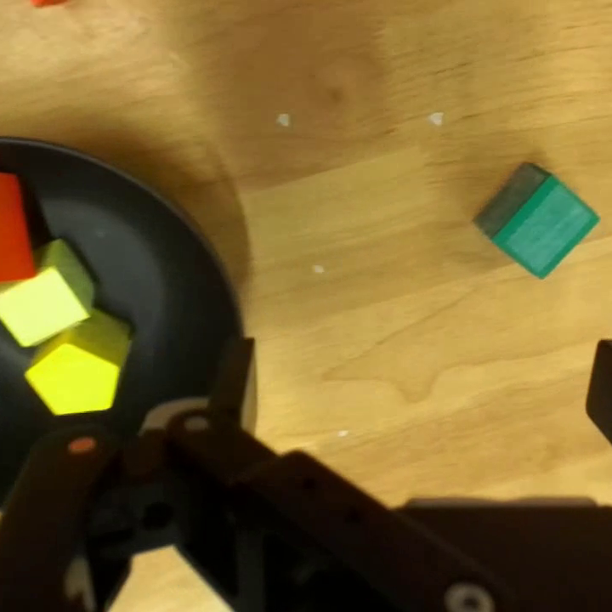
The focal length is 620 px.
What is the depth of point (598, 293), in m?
0.350
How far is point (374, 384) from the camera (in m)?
0.359
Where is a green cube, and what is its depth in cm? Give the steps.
Pixel: (536, 219)
Endpoints: (501, 190), (570, 249)
Apparent span = sqrt((570 - 501)**2 + (249 - 190)**2) = 91 px
Physical span ~ 4.4 cm
Depth = focal length * physical span / apparent span = 620 * 4.4 / 91 = 30.0 cm
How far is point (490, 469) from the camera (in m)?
0.398
